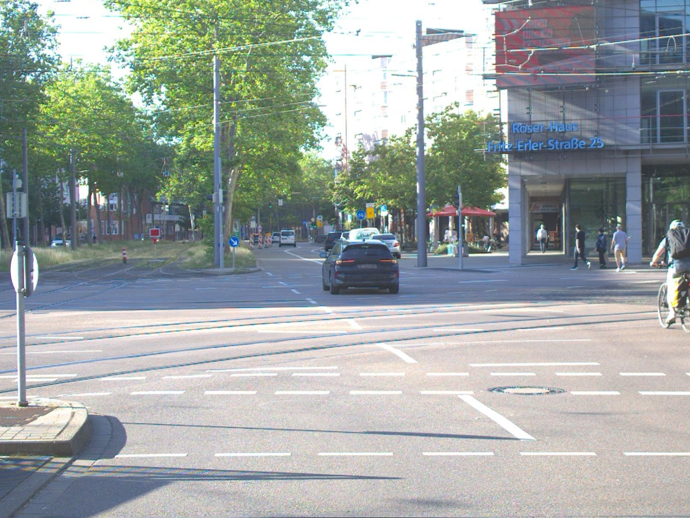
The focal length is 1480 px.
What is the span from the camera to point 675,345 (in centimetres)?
1958

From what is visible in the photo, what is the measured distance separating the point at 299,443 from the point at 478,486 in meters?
2.15

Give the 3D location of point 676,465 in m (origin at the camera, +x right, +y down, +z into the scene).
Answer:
(2.22, 1.37, 9.90)

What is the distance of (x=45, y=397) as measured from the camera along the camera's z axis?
14329mm

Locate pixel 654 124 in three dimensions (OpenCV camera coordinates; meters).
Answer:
(13.11, -5.67, 62.56)

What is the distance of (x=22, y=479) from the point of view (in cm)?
930

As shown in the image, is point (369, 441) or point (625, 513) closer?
point (625, 513)

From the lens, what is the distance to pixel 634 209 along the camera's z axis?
7000 cm

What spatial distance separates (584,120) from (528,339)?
43.8 meters

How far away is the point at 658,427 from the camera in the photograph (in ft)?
38.9

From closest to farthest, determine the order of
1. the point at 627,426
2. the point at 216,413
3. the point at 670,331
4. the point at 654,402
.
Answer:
the point at 627,426 < the point at 216,413 < the point at 654,402 < the point at 670,331

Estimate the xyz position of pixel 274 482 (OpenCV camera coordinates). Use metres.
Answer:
(-0.44, 1.38, 9.23)

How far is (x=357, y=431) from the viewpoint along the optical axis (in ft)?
37.8

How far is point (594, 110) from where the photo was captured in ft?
208

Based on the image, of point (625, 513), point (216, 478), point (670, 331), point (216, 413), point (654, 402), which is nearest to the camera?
point (625, 513)

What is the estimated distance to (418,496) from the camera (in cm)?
870

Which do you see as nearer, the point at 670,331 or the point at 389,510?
the point at 389,510

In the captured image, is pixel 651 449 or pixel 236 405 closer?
pixel 651 449

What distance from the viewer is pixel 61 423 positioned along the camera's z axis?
36.2 feet

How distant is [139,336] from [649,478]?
570 inches

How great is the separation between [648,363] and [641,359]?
428mm

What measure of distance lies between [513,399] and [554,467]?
154 inches

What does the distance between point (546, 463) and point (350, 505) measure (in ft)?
6.69
